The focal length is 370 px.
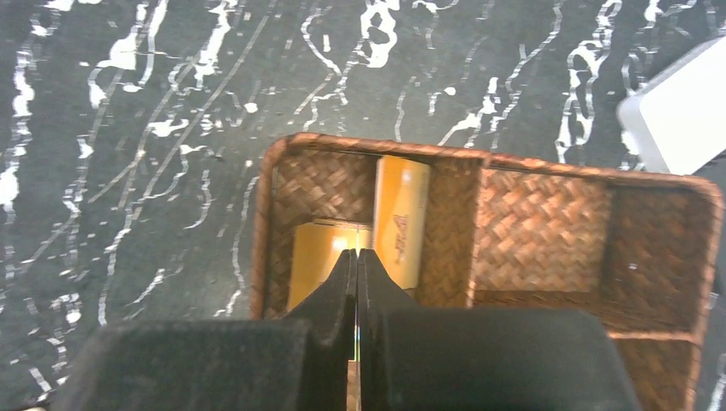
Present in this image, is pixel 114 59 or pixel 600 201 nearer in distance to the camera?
pixel 114 59

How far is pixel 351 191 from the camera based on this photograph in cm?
25.4

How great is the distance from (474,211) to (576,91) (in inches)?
6.40

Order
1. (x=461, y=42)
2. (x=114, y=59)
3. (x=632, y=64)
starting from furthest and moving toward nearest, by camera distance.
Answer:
(x=632, y=64)
(x=461, y=42)
(x=114, y=59)

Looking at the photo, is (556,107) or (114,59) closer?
(114,59)

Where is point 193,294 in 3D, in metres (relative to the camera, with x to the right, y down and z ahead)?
(-0.112, 0.056, 0.243)

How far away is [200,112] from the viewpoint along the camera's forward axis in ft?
0.77

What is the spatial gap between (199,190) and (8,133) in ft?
0.36

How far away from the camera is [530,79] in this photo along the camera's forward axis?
270mm

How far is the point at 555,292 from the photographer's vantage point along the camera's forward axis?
285 millimetres

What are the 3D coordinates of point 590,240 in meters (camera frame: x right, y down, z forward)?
(0.177, 0.024, 0.288)

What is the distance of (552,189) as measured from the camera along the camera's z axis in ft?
0.91

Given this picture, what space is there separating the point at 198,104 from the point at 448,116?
167 millimetres

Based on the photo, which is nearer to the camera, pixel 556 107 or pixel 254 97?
pixel 254 97

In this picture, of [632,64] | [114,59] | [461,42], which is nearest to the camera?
[114,59]

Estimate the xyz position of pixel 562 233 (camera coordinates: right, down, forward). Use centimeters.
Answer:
(15.3, 1.8, 28.3)

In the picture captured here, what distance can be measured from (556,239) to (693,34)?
7.70 inches

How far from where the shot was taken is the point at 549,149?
0.28 meters

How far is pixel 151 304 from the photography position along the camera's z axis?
239 mm

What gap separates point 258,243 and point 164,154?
111mm

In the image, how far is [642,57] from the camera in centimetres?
28.4

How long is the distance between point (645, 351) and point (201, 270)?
305mm

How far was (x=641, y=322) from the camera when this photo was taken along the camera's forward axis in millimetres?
232
